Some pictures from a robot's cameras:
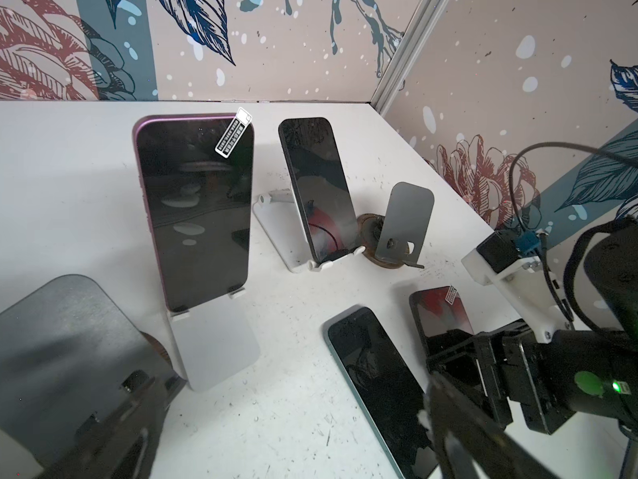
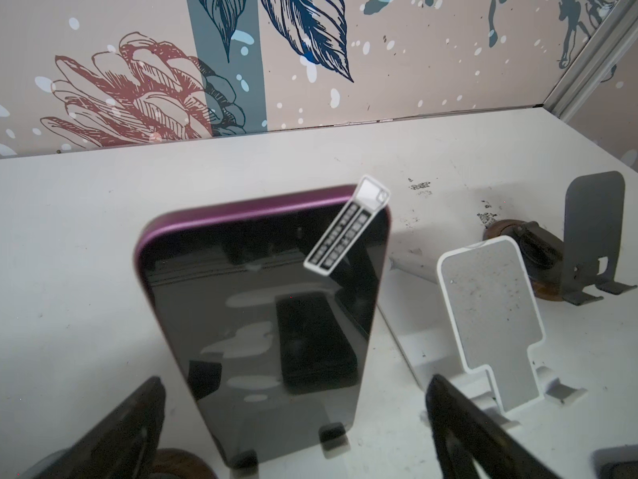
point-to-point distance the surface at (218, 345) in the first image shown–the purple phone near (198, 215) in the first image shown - 127 millimeters
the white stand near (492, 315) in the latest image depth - 178 millimeters
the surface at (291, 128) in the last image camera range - 443 millimeters
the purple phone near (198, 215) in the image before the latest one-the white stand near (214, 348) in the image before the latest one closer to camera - the purple phone
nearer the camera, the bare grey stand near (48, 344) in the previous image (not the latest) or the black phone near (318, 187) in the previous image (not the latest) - the bare grey stand
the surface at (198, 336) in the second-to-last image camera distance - 241 millimeters
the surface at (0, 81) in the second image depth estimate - 284 millimeters
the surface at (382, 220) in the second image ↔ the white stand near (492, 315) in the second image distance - 141 millimeters
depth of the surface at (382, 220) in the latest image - 79 millimeters
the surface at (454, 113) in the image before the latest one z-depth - 645 millimeters
